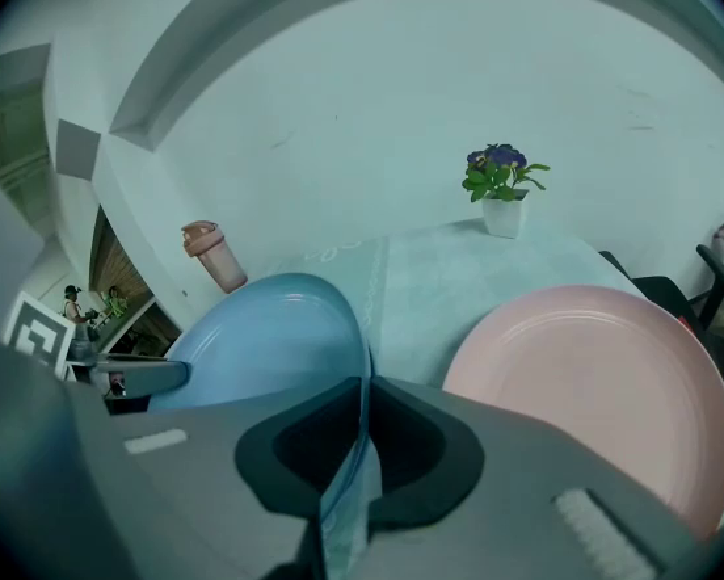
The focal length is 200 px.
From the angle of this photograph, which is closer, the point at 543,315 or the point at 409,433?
the point at 409,433

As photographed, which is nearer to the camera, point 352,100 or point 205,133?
point 352,100

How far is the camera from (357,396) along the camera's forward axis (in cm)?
9.9

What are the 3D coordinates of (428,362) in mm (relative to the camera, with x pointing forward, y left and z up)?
(168, -59, -66)

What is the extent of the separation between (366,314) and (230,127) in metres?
0.65

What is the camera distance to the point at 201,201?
0.57m

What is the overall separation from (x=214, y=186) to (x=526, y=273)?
0.85m

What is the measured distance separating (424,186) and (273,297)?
0.42m

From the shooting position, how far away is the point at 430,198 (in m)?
0.45

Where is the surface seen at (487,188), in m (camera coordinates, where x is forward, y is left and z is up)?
(0.234, -0.180, 0.145)

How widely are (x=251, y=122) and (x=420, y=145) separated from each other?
456mm

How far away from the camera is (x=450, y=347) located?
0.17 metres

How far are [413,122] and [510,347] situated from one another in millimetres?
469

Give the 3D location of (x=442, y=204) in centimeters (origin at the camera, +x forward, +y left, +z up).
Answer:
(44.8, -20.3, 21.5)

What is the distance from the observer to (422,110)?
32.6cm

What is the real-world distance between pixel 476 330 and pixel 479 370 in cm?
3.1

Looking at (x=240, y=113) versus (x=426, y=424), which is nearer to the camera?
(x=426, y=424)

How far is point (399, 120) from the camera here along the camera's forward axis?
35.0 cm

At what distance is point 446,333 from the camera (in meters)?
0.18

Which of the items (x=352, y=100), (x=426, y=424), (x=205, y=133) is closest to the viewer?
(x=426, y=424)

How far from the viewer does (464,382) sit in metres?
0.12

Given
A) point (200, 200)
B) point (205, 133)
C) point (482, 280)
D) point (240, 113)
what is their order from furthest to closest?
point (200, 200) > point (205, 133) > point (240, 113) > point (482, 280)

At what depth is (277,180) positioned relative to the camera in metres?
0.49
